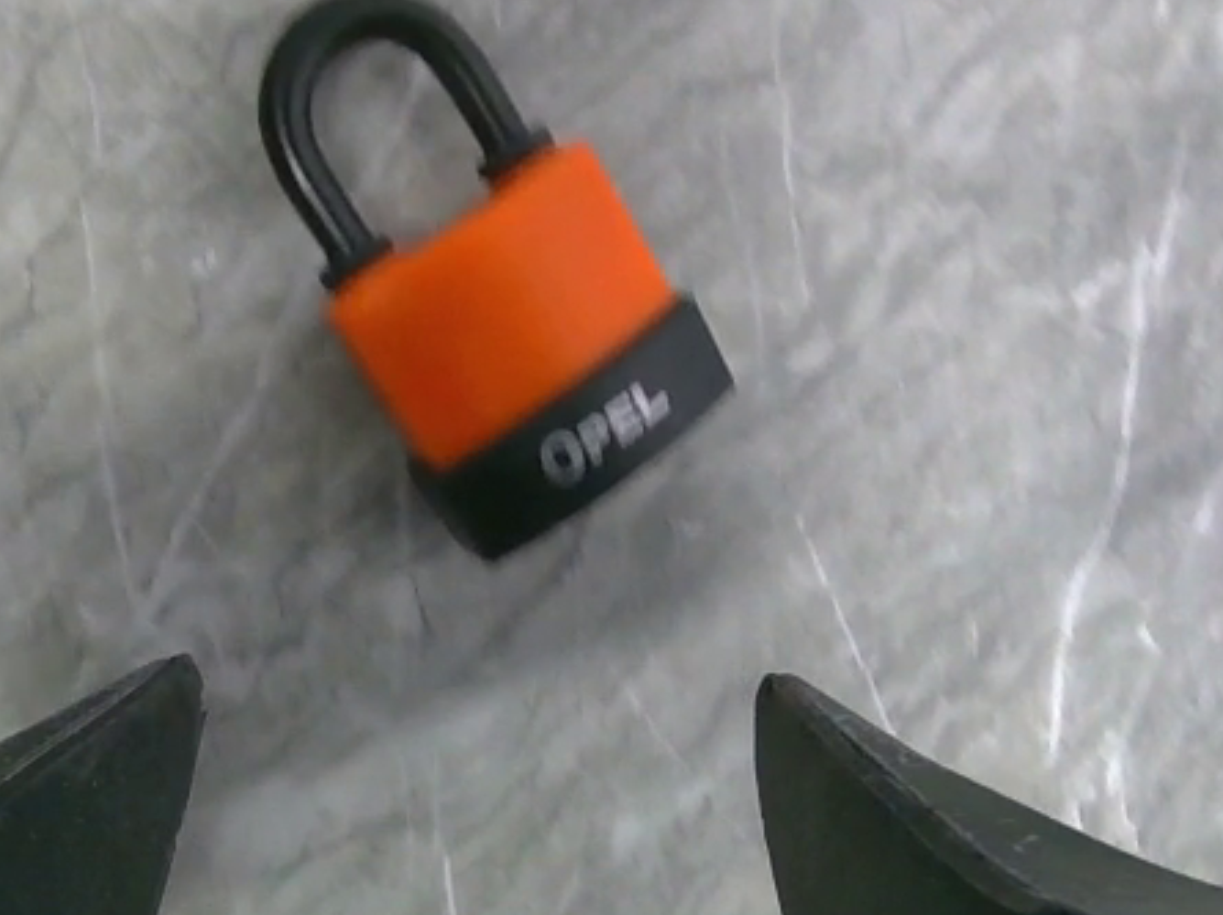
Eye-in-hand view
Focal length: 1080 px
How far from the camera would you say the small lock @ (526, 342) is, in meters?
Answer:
0.142
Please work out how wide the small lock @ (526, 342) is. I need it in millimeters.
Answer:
42
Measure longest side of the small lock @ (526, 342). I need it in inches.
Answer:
2.8
